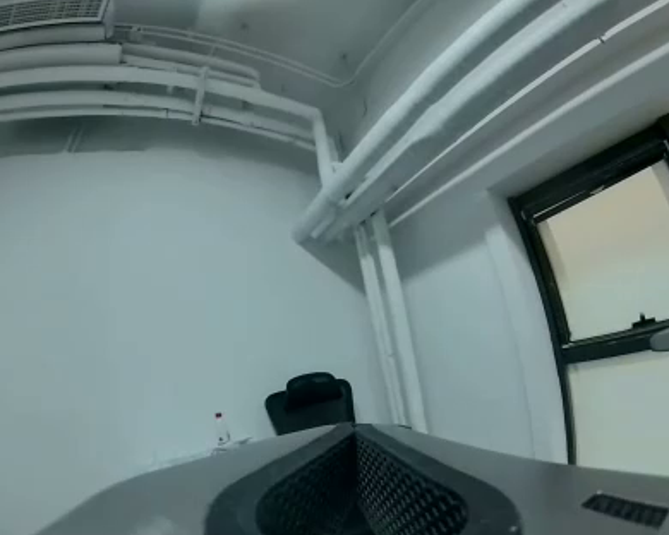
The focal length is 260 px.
- The spot at column 556, row 294 to the spot at column 156, row 335, how far?
[A] 816.4cm
[B] 204.6cm
[C] 408.7cm
[D] 1631.0cm
- B
- Let me know the depth of the spot at column 556, row 294.
[A] 106.6cm
[B] 56.6cm
- A
- Depth estimate for the spot at column 162, row 292, please.
[A] 81.9cm
[B] 123.0cm
- B
- please estimate depth for the spot at column 156, row 335
[A] 216.8cm
[B] 114.2cm
- B
- Tell which is farther away: the spot at column 105, row 280 or the spot at column 333, row 477.
[A] the spot at column 333, row 477
[B] the spot at column 105, row 280
- B
